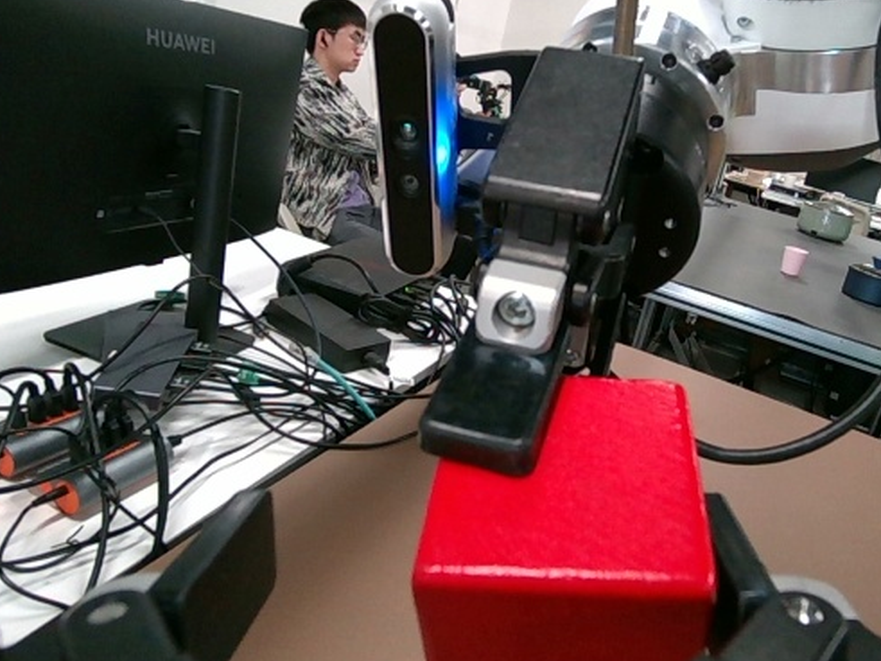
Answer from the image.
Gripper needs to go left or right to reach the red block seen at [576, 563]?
I'd say right.

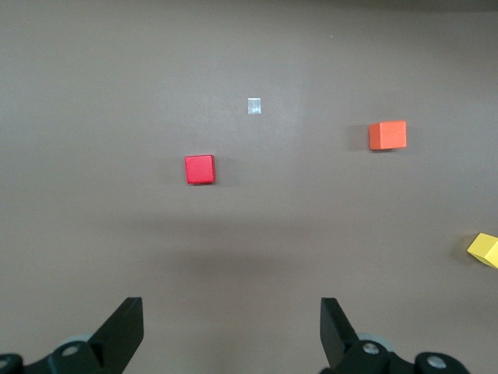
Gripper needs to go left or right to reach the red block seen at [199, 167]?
I'd say left.

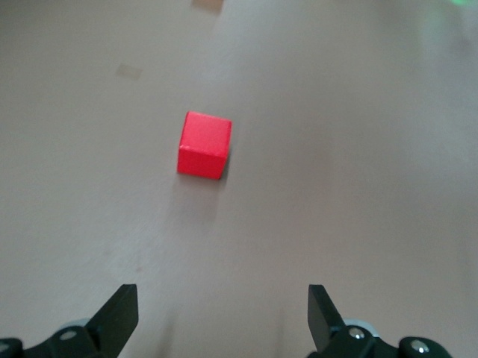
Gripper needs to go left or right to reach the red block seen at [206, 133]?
I'd say left.

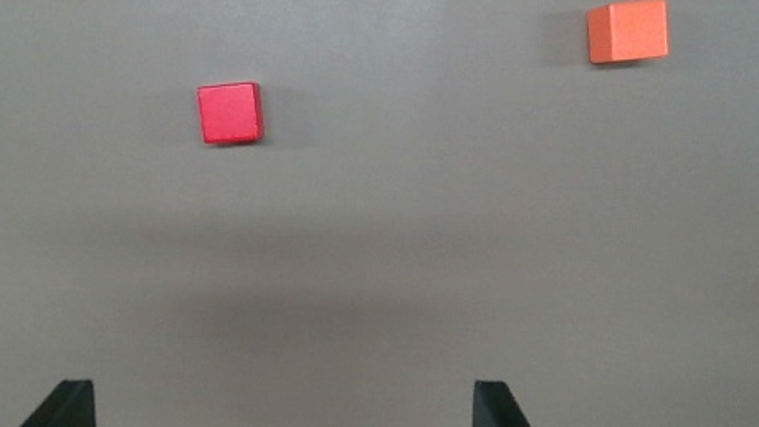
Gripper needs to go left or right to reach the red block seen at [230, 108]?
I'd say left.

